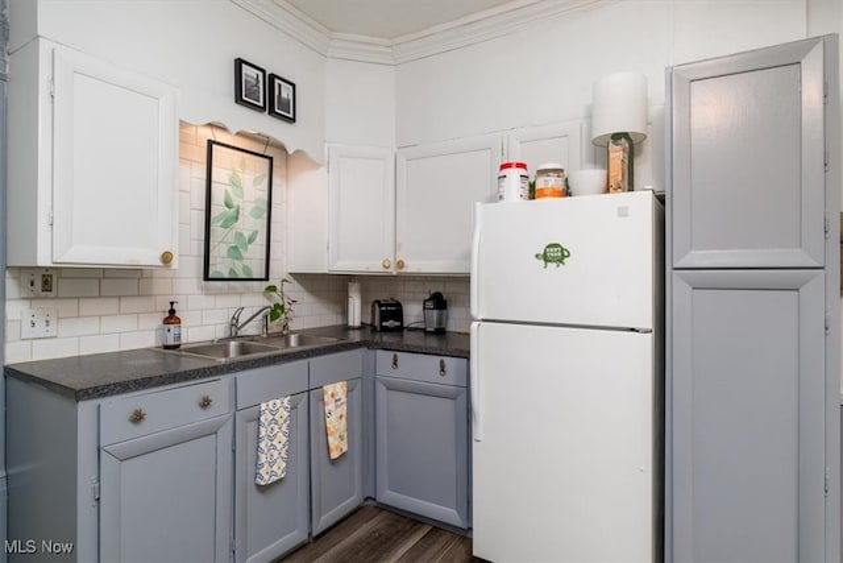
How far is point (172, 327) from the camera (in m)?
2.143
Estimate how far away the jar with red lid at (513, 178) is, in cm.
202.9
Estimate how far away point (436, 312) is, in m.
2.889
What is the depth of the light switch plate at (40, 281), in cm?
179.8
